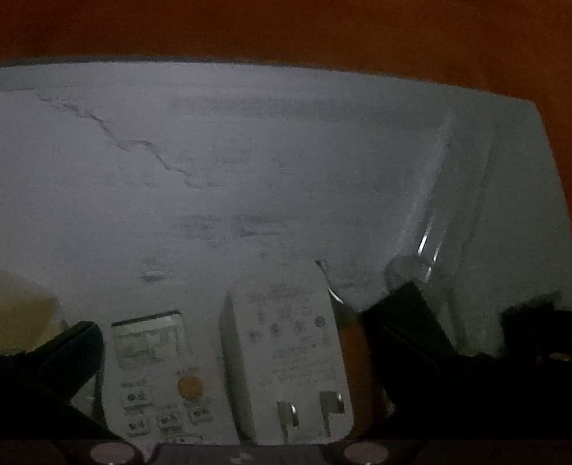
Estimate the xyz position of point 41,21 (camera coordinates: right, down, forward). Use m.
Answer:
(-0.165, -0.147, 0.239)

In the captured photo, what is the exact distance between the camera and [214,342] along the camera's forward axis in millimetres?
162

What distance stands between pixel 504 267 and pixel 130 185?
0.619ft

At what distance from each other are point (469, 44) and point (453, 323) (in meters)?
0.23

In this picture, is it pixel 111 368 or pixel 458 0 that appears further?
pixel 458 0

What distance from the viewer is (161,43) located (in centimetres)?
24.9

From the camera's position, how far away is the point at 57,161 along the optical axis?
178 mm

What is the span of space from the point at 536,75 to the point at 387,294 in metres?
0.27

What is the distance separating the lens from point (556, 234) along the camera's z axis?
0.22 metres

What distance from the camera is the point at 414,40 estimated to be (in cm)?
28.9

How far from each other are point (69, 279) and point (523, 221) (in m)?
0.23

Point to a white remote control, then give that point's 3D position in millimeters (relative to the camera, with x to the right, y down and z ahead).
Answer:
(158, 379), at (-46, 54, 148)

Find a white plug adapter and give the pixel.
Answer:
(290, 362)

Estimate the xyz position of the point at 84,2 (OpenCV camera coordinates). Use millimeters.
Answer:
(-137, -163, 249)

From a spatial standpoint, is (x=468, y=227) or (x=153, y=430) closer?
(x=153, y=430)

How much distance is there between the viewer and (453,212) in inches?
8.25

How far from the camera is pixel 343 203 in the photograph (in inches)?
7.85

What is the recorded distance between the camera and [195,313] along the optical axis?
165 mm

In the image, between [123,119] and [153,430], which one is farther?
[123,119]
